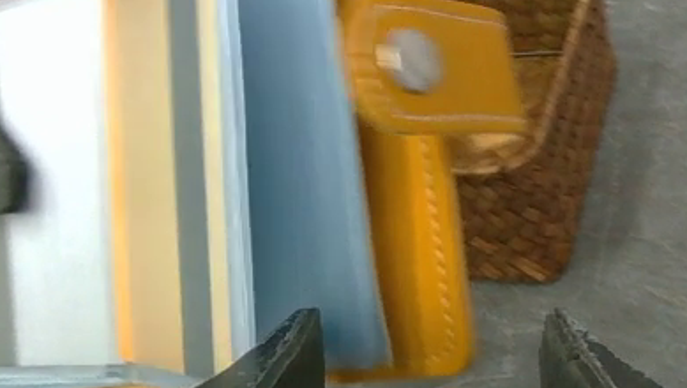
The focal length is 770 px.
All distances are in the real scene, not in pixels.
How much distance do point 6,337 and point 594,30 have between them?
13.15 inches

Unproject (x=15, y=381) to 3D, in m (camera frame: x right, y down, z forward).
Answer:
(-0.078, 0.046, 0.192)

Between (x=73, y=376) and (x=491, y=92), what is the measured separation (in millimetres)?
115

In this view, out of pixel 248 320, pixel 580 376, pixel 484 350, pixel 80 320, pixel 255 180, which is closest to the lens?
pixel 580 376

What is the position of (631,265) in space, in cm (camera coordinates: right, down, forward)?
(14.2, 3.5, 36.0)

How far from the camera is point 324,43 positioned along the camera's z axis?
5.68 inches

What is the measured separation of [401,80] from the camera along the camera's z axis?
0.439ft

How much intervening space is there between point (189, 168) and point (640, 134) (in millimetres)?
339

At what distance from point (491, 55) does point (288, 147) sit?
0.044 metres

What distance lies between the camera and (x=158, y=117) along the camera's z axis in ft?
0.508

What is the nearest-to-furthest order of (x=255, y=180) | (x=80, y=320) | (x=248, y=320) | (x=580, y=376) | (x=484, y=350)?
(x=580, y=376), (x=248, y=320), (x=255, y=180), (x=80, y=320), (x=484, y=350)

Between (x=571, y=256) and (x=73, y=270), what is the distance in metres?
0.265

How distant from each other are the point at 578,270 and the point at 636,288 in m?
0.031

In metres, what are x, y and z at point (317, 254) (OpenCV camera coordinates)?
(-0.005, 0.012, 0.145)

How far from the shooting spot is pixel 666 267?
350mm

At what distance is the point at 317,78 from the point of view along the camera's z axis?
145mm

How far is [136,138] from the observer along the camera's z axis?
164 millimetres

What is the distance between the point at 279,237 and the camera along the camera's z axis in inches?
5.87

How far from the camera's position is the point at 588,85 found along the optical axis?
1.323 ft

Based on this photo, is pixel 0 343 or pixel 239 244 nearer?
pixel 239 244

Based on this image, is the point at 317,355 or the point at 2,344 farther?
the point at 2,344

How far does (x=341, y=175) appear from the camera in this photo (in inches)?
5.58

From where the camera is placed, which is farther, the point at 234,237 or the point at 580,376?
the point at 234,237
